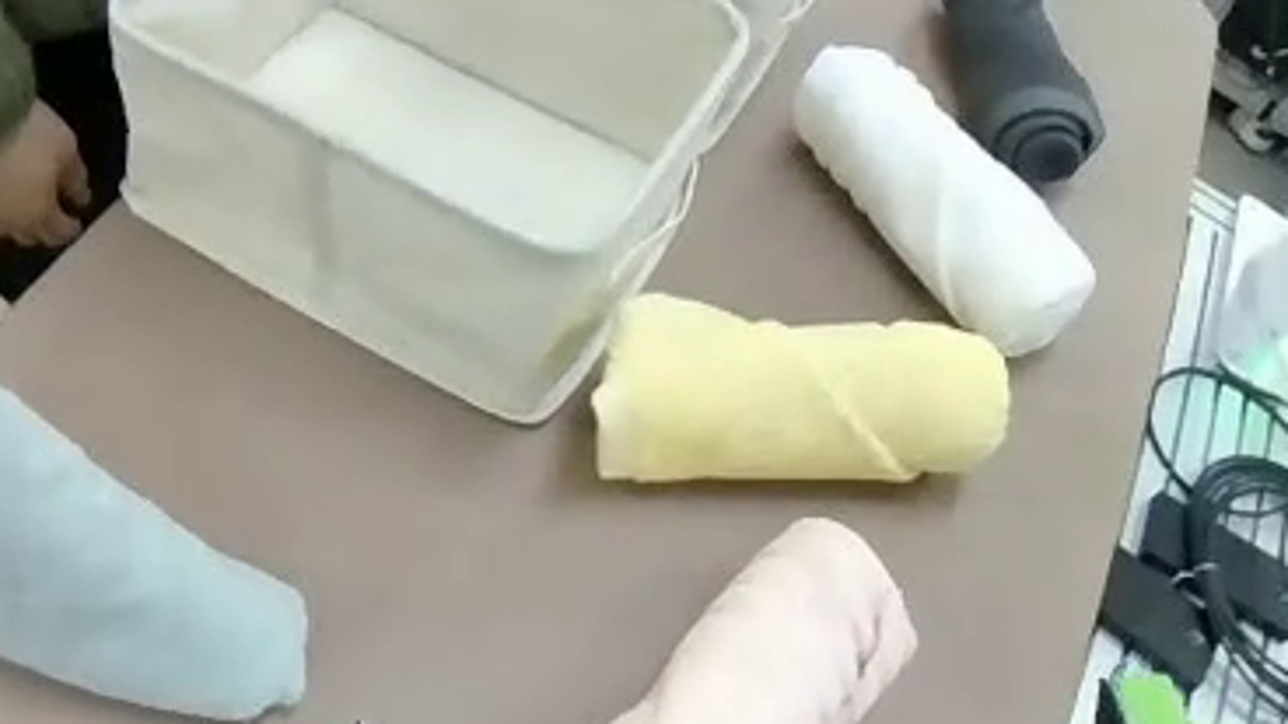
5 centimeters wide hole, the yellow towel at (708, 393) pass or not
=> nope
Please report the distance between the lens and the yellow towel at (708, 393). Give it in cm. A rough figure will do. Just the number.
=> 61
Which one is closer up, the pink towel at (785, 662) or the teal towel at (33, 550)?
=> teal towel
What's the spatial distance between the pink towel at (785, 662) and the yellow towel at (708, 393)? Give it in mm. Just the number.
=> 139
